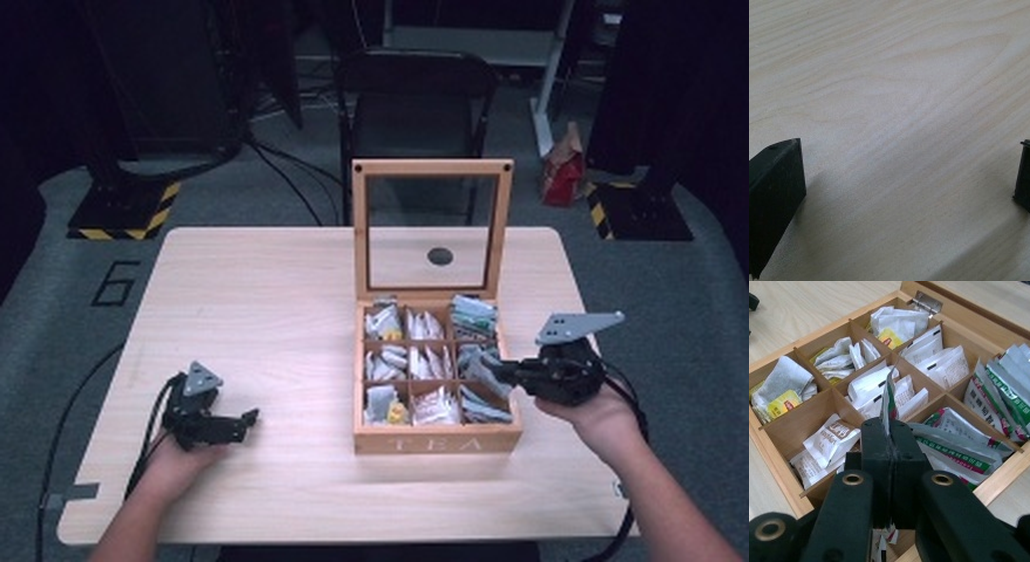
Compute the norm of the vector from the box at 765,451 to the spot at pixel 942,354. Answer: Around 19.3 cm.
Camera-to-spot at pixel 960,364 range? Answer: I'd estimate 26.9 cm.
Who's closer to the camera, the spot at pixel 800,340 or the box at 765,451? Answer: It's the box at 765,451.
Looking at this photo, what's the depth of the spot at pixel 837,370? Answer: Estimated at 26.1 cm.
